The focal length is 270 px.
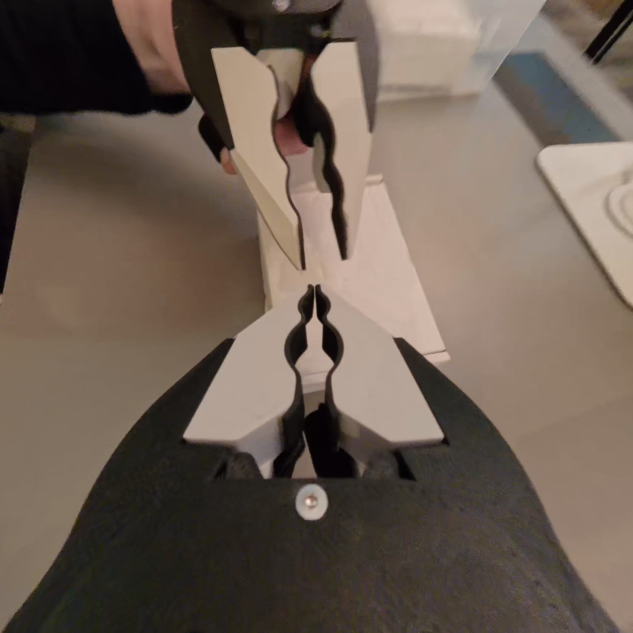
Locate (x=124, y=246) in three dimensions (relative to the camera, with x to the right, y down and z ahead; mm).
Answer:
(-174, -63, 246)

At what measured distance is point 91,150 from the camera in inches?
11.22

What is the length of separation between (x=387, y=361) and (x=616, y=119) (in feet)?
1.83

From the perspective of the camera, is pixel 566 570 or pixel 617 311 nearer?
pixel 566 570

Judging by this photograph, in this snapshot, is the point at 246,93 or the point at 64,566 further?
the point at 246,93

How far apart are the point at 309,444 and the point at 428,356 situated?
10.5 centimetres

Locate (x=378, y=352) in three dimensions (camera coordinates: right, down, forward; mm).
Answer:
(20, 12, 89)

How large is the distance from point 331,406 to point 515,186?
36.7cm

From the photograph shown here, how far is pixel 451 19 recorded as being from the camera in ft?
0.91

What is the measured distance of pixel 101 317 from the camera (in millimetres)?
221

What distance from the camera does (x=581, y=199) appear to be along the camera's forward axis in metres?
0.30

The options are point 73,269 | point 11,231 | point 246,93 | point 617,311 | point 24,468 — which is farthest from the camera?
point 11,231

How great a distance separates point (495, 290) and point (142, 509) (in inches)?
11.60

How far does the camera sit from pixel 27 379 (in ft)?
0.65

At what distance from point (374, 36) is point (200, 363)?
0.17 meters

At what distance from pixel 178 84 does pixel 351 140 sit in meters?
0.16

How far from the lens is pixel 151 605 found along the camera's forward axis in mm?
39

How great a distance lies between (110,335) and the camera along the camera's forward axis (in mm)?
216

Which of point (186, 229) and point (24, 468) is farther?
point (186, 229)

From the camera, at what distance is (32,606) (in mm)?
41

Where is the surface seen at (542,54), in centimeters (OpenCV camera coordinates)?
(35.1, -40.7, 42.1)

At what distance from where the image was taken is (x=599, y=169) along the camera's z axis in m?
0.33

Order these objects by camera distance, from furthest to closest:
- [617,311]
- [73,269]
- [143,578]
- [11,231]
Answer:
[11,231], [617,311], [73,269], [143,578]
